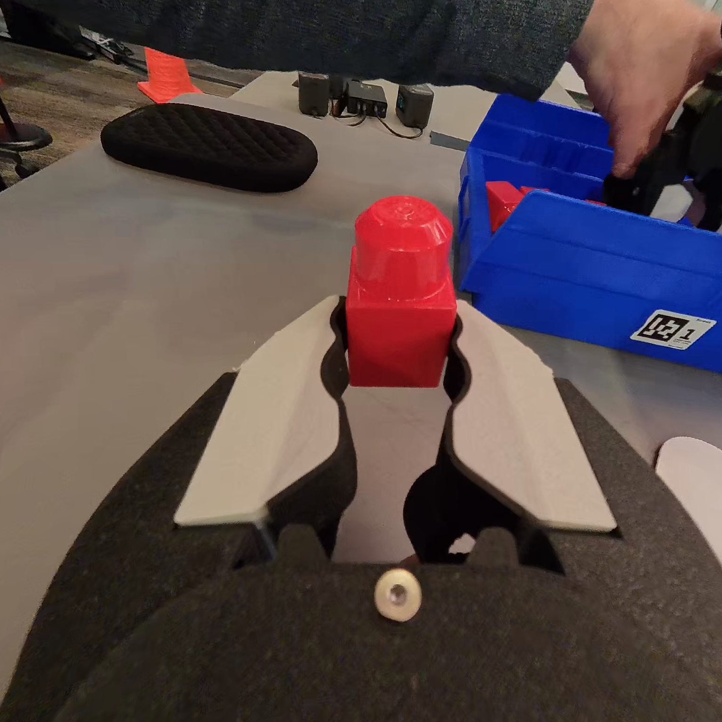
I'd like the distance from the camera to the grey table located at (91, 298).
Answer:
24.0 centimetres.
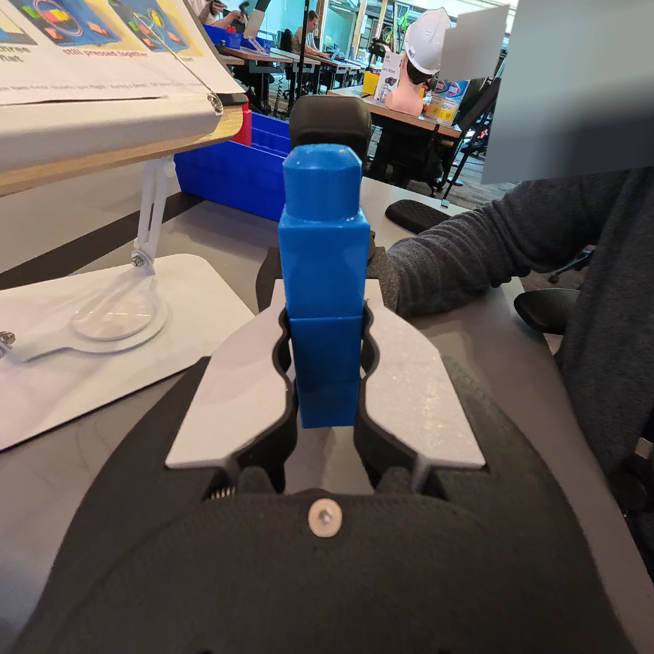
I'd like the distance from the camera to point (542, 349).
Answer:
37.2 centimetres.
